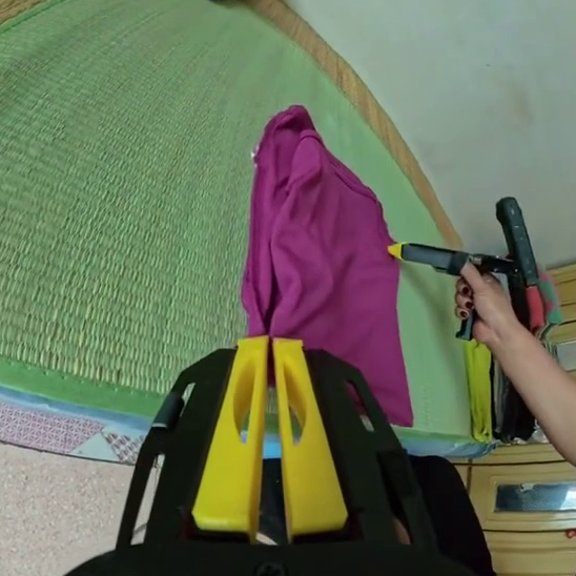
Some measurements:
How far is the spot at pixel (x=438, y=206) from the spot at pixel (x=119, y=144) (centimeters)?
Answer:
131.8 centimeters
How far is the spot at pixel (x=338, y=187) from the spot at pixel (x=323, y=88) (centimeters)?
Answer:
31.4 centimeters
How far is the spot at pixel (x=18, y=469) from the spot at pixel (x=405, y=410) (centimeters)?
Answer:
80.2 centimeters
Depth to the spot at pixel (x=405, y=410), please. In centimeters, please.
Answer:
37.0 centimeters
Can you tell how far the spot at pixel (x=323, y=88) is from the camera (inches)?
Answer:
22.0 inches
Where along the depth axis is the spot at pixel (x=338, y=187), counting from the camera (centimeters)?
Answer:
41.5 centimeters
